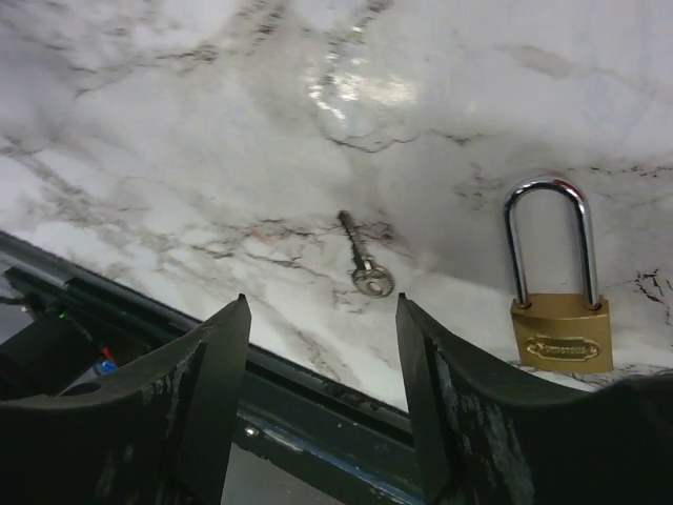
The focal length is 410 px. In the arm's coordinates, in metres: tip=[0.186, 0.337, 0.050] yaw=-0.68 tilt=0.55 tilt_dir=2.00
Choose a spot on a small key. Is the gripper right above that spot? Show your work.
Small key: at (372, 279)
Going straight down, the gripper lands at: (366, 256)
Offset right in the picture: about 0.003 m
Offset up in the picture: about -0.012 m
Picture right, in the arm's axes = (cos(yaw), sin(yaw)) = (cos(-0.68), sin(-0.68)) = (0.778, -0.629)
Picture up, in the arm's axes = (-sin(yaw), cos(yaw)) = (0.629, 0.778)
Move = offset right * picture right + offset up * picture up = 0.003 * (0.778, -0.629) + (-0.012) * (0.629, 0.778) = (-0.005, -0.011) m
New position = tip + move = (0.186, 0.337) + (-0.005, -0.011) = (0.181, 0.326) m
Length of the move = sqrt((-0.005)^2 + (-0.011)^2) = 0.012 m
Lined up (within 0.02 m)? 0.012 < 0.02, so yes
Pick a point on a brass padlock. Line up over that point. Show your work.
Brass padlock: at (562, 330)
Going straight down, the gripper lands at: (366, 256)
Offset right in the picture: about 0.076 m
Offset up in the picture: about 0.003 m
Picture right, in the arm's axes = (cos(yaw), sin(yaw)) = (cos(-0.68), sin(-0.68)) = (0.778, -0.629)
Picture up, in the arm's axes = (-sin(yaw), cos(yaw)) = (0.629, 0.778)
Move = offset right * picture right + offset up * picture up = 0.076 * (0.778, -0.629) + 0.003 * (0.629, 0.778) = (0.061, -0.045) m
New position = tip + move = (0.186, 0.337) + (0.061, -0.045) = (0.247, 0.292) m
Length of the move = sqrt(0.061^2 + (-0.045)^2) = 0.076 m
Already lined up (within 0.02 m)? 0.076 >= 0.02, so no
